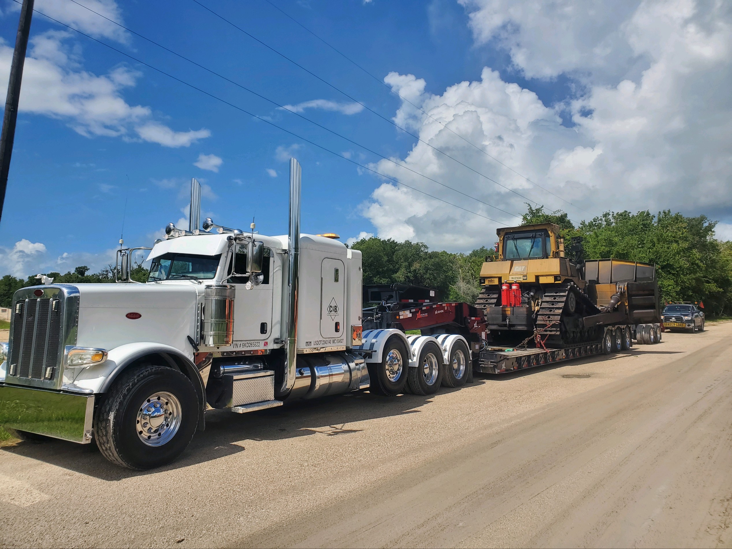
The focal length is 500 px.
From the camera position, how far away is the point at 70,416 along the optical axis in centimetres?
515

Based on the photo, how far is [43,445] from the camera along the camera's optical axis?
250 inches

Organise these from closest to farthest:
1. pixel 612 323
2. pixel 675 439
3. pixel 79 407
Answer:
pixel 79 407 < pixel 675 439 < pixel 612 323

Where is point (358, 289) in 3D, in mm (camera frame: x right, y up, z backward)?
(-146, -271, -9164)

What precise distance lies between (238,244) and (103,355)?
2291 mm

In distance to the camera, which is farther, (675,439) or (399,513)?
(675,439)

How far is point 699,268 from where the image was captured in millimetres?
42625

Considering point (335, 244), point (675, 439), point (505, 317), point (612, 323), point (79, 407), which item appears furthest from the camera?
point (612, 323)

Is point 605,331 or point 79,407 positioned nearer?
point 79,407

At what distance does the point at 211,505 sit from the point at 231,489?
1.40 feet

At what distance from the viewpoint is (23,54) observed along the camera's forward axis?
308 inches

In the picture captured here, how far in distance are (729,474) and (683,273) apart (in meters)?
40.8

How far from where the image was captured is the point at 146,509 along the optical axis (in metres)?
4.36

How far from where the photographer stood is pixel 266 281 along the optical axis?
24.4ft

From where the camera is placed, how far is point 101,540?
3.79 meters

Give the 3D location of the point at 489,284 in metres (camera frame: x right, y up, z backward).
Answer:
(4.07, -0.33, -16.45)

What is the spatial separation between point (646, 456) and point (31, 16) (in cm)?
1076

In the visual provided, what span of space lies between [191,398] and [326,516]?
2463 millimetres

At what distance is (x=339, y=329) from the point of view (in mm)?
8633

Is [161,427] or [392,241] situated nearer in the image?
[161,427]

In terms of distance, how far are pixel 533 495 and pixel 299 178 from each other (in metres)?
5.13

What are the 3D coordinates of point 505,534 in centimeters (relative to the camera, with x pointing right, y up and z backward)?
(107, -199, -381)

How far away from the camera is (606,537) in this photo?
3.75 metres
